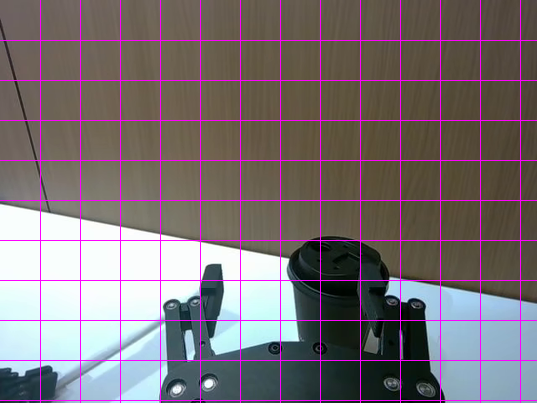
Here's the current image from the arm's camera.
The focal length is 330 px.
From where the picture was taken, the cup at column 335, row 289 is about twenty-seven centimetres away.
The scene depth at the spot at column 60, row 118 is fifty-four centimetres.
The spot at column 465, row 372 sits thirty-one centimetres from the camera.
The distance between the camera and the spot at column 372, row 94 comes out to thirty-eight centimetres.
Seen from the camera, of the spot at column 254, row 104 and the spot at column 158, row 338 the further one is the spot at column 254, row 104.
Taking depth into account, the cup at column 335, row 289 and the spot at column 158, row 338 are twenty centimetres apart.
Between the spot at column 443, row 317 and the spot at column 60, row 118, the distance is sixty-three centimetres.
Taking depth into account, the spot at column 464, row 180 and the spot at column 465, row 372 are twenty-one centimetres apart.
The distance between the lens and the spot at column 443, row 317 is thirty-eight centimetres.
